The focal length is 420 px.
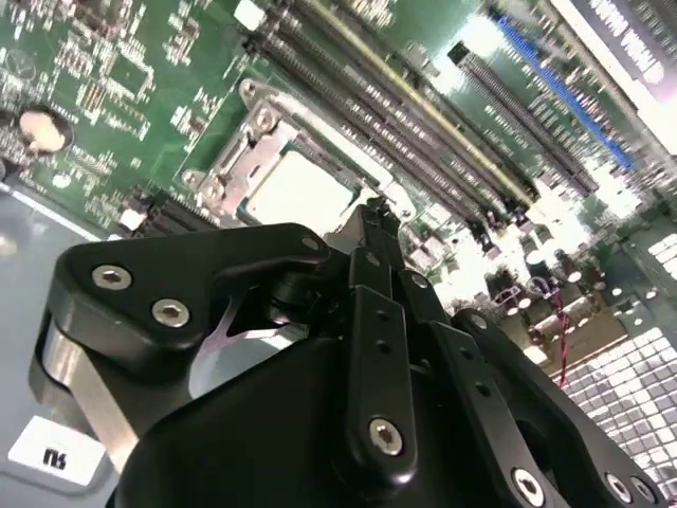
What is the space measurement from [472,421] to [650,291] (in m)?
0.18

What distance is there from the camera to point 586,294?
22.4 cm

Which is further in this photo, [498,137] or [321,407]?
[498,137]

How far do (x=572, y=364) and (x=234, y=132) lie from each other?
20.9 centimetres

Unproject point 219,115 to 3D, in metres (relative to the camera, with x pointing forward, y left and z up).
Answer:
(0.190, 0.053, 0.061)

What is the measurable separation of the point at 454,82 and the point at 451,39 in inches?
0.65

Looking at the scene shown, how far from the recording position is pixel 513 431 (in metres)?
0.07

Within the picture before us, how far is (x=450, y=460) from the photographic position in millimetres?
72

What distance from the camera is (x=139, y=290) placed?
0.07m

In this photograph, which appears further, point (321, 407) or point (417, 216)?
point (417, 216)

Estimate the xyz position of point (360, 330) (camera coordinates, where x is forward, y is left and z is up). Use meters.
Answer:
(0.084, -0.005, -0.016)

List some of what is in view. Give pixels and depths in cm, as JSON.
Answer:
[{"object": "socket", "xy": [300, 185], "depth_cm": 20.0}]

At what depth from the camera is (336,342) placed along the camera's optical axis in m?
0.09

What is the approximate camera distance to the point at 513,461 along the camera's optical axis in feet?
0.22

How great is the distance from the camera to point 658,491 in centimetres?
7.9

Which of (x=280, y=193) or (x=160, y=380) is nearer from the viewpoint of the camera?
(x=160, y=380)

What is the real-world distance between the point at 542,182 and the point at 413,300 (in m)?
0.12

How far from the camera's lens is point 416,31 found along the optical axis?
0.17m
